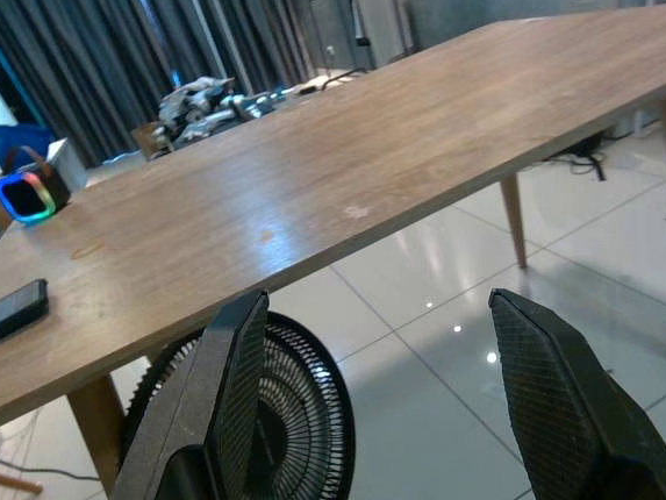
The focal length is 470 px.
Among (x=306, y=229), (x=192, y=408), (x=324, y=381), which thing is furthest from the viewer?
(x=324, y=381)

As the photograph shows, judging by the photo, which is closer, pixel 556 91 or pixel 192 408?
pixel 192 408

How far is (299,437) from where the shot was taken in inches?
21.90

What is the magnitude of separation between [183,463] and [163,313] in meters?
0.344

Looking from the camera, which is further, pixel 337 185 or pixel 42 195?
pixel 42 195

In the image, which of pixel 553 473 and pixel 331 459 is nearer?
pixel 553 473

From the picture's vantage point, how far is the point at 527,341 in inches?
3.56

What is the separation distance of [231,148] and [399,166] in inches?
15.92

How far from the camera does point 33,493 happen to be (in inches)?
47.26

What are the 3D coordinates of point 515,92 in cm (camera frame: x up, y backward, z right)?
(20.3, -60.5, 23.5)

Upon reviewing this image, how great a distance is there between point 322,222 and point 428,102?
0.340m

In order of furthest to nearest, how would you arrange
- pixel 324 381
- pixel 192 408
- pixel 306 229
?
pixel 324 381 > pixel 306 229 > pixel 192 408

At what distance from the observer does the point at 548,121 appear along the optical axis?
0.488 meters

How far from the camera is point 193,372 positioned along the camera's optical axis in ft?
0.251

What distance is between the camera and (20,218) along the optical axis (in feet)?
2.587

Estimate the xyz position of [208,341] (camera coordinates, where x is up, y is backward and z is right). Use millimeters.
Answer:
(-16, -84, -22)

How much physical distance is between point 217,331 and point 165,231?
49.9 cm

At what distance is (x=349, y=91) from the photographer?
93.7 centimetres

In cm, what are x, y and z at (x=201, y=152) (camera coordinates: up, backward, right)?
(17.9, -86.2, -24.2)

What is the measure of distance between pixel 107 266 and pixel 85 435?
0.174m

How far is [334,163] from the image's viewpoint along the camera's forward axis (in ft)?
1.918

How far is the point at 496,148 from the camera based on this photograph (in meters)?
0.470
